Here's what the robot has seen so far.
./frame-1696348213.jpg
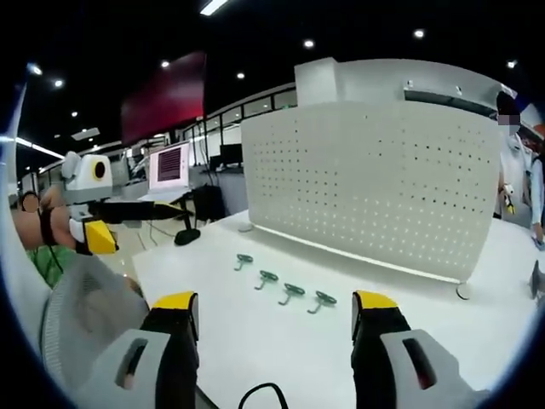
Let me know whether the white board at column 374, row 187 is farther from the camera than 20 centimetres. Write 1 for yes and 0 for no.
1

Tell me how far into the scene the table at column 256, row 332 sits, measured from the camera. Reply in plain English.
The table at column 256, row 332 appears at a camera distance of 23.9 centimetres.

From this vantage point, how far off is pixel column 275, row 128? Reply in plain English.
Along the camera's viewing axis, pixel column 275, row 128 is 45.5 centimetres out.

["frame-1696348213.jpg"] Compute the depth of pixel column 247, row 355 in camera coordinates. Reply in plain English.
From where the picture was taken, pixel column 247, row 355 is about 19.6 centimetres away.

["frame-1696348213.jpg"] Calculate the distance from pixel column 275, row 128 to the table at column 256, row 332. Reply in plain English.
The distance of pixel column 275, row 128 from the table at column 256, row 332 is about 47.3 centimetres.

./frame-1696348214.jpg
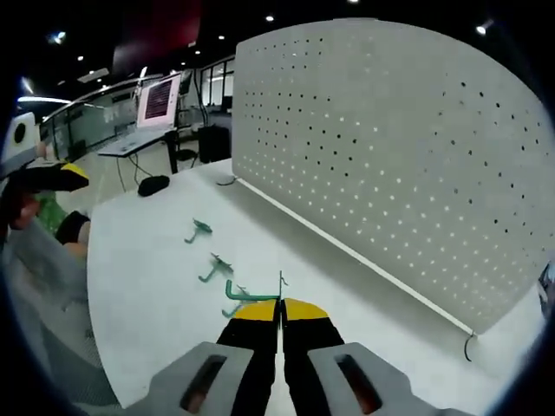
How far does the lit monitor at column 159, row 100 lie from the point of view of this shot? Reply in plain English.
The camera sees the lit monitor at column 159, row 100 at a depth of 53.7 centimetres.

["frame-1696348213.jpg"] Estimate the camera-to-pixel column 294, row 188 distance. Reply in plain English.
The distance between the lens and pixel column 294, row 188 is 48.0 centimetres.

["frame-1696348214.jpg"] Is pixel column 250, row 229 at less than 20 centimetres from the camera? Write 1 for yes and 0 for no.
0

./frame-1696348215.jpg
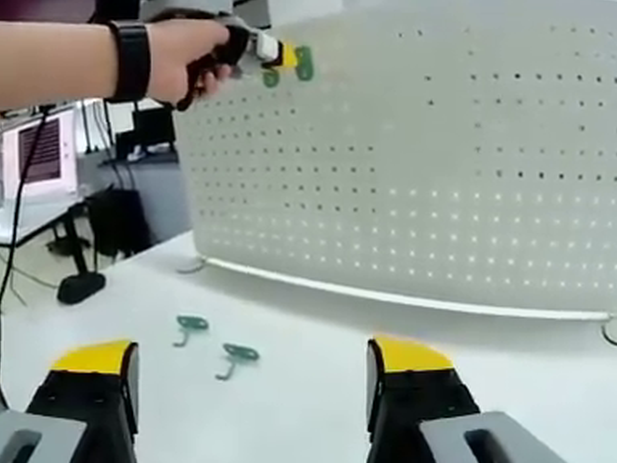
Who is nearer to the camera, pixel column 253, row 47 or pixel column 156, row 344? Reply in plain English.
Of pixel column 253, row 47 and pixel column 156, row 344, nearest the camera position is pixel column 253, row 47.

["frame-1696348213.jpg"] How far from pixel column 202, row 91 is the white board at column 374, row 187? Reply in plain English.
The vector from the white board at column 374, row 187 to pixel column 202, row 91 has a length of 67.7 centimetres.

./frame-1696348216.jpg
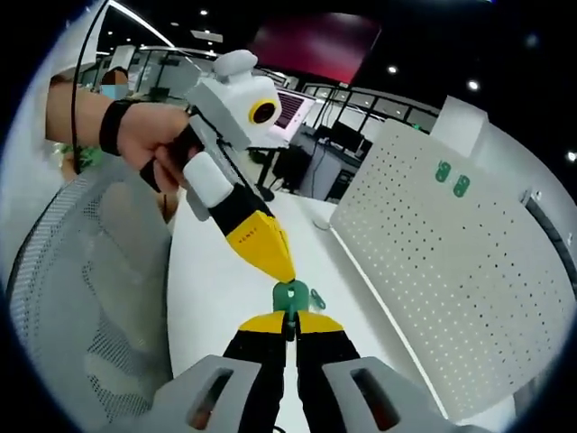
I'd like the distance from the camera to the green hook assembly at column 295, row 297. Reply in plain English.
In this image, the depth of the green hook assembly at column 295, row 297 is roughly 12.0 centimetres.

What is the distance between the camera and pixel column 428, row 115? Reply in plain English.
Pixel column 428, row 115 is at a depth of 253.4 centimetres.

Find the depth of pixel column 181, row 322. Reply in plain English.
Relative to the camera, pixel column 181, row 322 sits at a depth of 20.0 centimetres.

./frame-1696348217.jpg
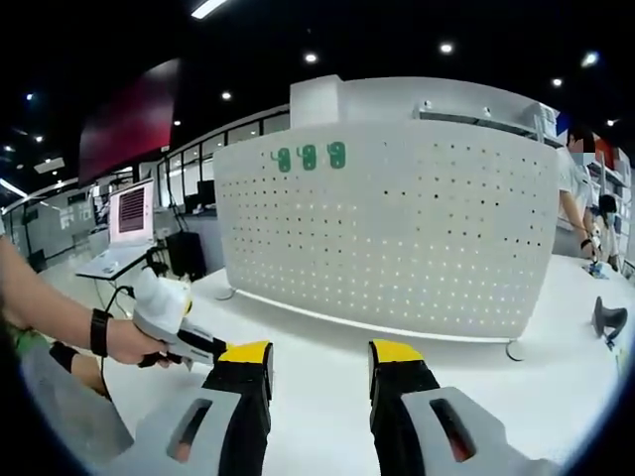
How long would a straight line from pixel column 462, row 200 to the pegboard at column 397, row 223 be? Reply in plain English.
The vector from pixel column 462, row 200 to the pegboard at column 397, row 223 has a length of 11.1 centimetres.

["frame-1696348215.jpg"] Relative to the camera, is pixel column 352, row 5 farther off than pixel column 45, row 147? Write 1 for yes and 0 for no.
1

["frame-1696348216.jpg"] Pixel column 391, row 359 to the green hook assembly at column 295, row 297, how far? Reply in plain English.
Measured in 3D, the distance from pixel column 391, row 359 to the green hook assembly at column 295, row 297 is 32.5 centimetres.

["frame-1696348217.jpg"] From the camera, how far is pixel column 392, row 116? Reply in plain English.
From the lens, pixel column 392, row 116 is about 221.8 centimetres away.

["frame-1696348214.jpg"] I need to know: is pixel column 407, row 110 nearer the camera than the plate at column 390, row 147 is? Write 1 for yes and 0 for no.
1

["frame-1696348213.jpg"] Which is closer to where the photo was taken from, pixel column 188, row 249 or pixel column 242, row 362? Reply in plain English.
Between pixel column 188, row 249 and pixel column 242, row 362, the one closer to the camera is pixel column 242, row 362.

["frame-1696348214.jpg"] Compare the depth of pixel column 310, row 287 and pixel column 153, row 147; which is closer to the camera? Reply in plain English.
Checking pixel column 310, row 287 against pixel column 153, row 147, the one with less depth is pixel column 310, row 287.

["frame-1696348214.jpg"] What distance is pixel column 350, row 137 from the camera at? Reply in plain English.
The z-distance from the camera to pixel column 350, row 137 is 22.5 centimetres.

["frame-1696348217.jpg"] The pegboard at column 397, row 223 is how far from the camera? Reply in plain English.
Measured from the camera, the pegboard at column 397, row 223 is 30.7 centimetres away.

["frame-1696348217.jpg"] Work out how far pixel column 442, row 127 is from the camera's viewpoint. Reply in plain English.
From the lens, pixel column 442, row 127 is about 23.2 centimetres away.

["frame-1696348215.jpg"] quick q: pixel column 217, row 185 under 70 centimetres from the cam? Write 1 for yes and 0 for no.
1

